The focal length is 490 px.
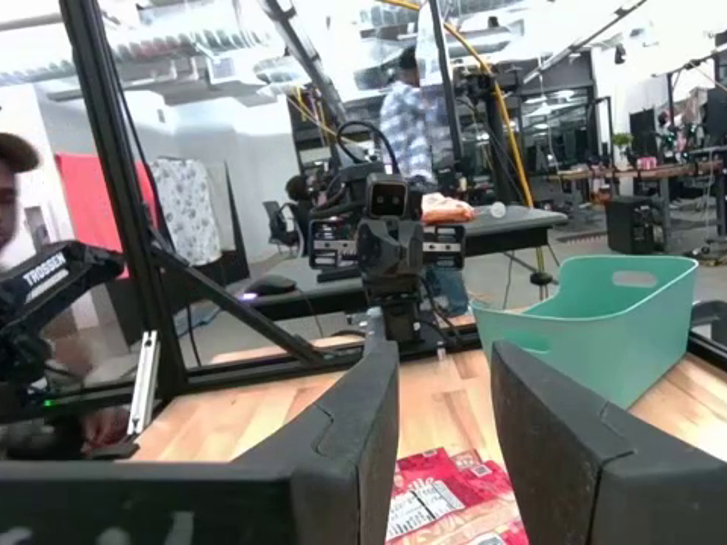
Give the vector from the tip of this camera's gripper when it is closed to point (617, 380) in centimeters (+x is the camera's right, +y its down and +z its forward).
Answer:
(23.7, 9.0, 36.3)

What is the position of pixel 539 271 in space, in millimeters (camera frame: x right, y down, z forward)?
(490, -2, 1313)

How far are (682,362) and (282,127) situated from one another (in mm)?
4853

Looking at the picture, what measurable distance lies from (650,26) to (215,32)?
167.13 inches

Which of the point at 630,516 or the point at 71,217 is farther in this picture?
the point at 71,217

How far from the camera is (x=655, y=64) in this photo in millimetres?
4776

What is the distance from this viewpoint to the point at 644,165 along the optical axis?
14.338 feet

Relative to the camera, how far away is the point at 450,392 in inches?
23.91

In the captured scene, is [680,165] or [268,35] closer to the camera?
[680,165]

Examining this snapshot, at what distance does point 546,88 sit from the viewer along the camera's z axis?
509.9 cm

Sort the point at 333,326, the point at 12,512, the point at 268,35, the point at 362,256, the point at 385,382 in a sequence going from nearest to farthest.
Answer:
the point at 12,512
the point at 385,382
the point at 362,256
the point at 333,326
the point at 268,35

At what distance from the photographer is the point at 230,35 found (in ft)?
14.67

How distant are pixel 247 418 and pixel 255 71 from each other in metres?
4.76

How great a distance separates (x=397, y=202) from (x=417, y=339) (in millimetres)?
252

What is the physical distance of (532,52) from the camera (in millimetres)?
4972

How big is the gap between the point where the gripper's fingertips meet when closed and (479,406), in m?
0.48

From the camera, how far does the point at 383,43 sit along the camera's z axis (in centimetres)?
465.1

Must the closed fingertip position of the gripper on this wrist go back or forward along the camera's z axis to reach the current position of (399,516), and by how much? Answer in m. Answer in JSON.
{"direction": "forward", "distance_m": 0.290}

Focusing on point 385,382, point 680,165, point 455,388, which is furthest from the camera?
point 680,165

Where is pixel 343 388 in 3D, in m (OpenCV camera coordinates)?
(-0.003, 0.019, 0.080)

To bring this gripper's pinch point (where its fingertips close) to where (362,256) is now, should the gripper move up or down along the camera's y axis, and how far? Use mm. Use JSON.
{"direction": "up", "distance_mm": 37}

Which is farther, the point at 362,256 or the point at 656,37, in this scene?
the point at 656,37

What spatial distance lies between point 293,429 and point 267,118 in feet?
17.27

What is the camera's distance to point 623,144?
4.75 metres

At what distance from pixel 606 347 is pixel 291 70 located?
490.8 centimetres

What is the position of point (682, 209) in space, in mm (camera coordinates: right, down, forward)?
(3257, -642, 4698)

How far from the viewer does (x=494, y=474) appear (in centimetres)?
42.4
